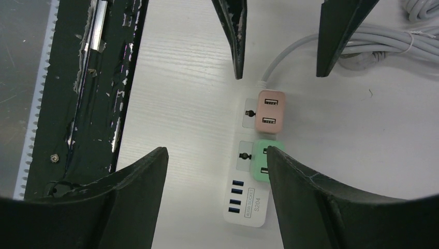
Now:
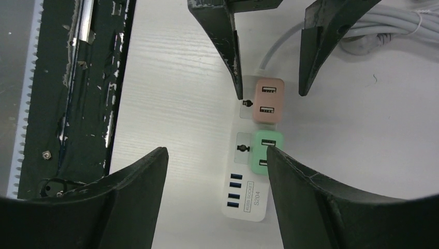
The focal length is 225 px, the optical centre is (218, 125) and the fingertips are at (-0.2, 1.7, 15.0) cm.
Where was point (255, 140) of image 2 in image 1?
[257, 149]
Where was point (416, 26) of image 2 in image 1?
[409, 46]
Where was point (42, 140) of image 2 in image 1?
[50, 144]
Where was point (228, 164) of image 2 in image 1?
[230, 171]
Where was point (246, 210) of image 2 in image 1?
[247, 216]
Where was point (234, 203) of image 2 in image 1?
[235, 209]
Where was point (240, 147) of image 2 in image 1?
[242, 154]
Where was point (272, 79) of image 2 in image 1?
[274, 91]
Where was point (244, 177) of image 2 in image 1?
[245, 183]
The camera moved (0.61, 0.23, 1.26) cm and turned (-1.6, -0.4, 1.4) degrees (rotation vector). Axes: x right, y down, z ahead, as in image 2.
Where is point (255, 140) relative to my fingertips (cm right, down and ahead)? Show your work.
Match in image 1: (257, 149)
Lens distortion: small
Corrected for the turn = (257, 149) rotated by (1.6, 0.4, -1.4) degrees = (259, 142)
Shift in x = 259 - 255 = 4 px, too small to triangulate
Estimated depth ≈ 19.9 cm
Right of the camera = (x - centre x) · depth / focal length = (255 - 218) · 19.9 / 225 = 3.3 cm
Down from the camera = (y - centre y) · depth / focal length = (140 - 125) · 19.9 / 225 = 1.3 cm
Offset = (right, down, depth) - fingertips = (3.3, 1.3, 19.9) - (-0.2, 1.7, 15.0) = (3.5, -0.4, 4.9) cm
Between the fingers? no
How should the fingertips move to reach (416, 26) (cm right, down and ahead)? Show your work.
Match in image 1: (409, 46)
Lens distortion: small
Corrected for the turn = (409, 46) rotated by (1.6, 0.4, -1.4) degrees = (412, 34)
Shift in y = 34 - 26 = 8 px, too small to triangulate
Estimated depth ≈ 23.0 cm
Right of the camera ≈ 20.5 cm
Down from the camera ≈ -10.2 cm
Offset = (right, down, depth) - fingertips = (20.5, -10.2, 23.0) - (-0.2, 1.7, 15.0) = (20.7, -11.9, 8.0) cm
Between the fingers? no
